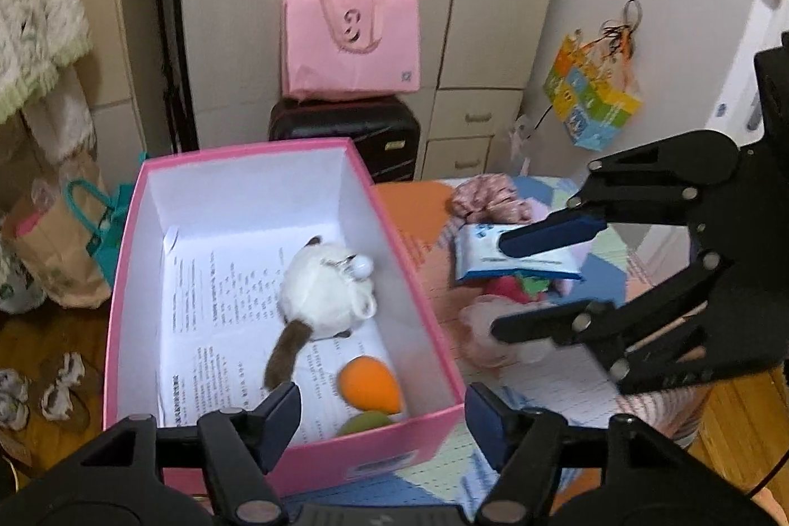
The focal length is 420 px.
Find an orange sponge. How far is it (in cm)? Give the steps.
Pixel: (366, 383)
Endpoints: (338, 378), (399, 389)
Apparent span = √((399 − 338)² + (389 − 378)²) = 62 px
Physical span ≈ 4.8 cm
Depth = focal length × physical span / apparent span = 420 × 4.8 / 62 = 32.5 cm
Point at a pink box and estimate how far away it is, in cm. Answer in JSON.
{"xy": [213, 213], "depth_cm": 40.4}
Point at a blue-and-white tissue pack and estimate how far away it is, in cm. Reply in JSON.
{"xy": [478, 256], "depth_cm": 40.0}
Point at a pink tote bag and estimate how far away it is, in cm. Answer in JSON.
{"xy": [353, 44], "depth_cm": 83.6}
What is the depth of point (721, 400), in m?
1.103
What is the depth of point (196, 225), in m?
0.408
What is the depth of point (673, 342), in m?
0.122
